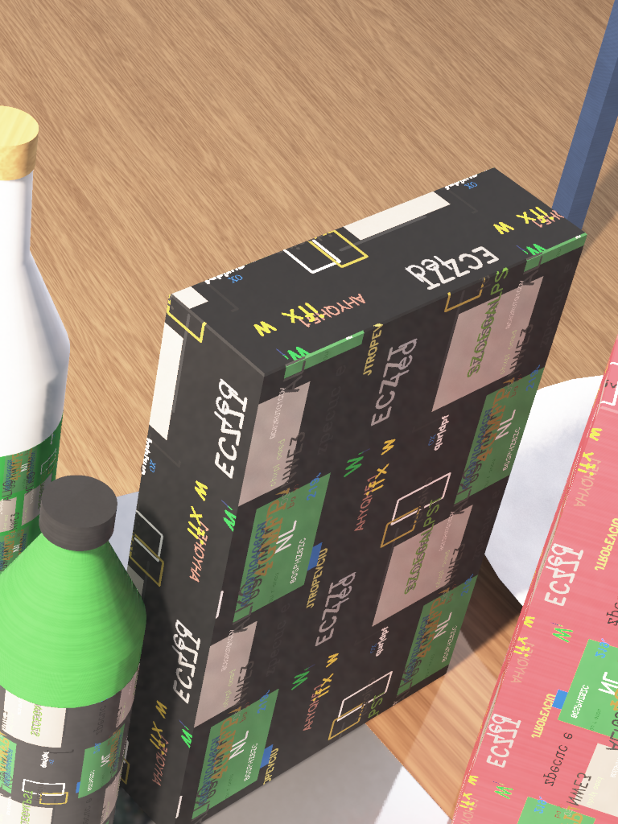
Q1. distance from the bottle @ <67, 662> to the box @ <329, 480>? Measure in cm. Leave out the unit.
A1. 13.1

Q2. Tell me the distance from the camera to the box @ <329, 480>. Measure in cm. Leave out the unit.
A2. 80.2

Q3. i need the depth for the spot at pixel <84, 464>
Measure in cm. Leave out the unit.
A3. 224.5

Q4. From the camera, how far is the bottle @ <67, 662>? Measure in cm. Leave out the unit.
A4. 77.6

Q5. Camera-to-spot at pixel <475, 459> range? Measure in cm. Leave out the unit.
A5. 88.5

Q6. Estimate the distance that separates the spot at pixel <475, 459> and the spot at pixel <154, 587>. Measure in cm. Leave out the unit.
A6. 16.2

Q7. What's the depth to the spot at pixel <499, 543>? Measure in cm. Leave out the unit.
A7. 106.9

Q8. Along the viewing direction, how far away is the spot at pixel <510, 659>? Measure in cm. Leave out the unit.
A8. 84.3

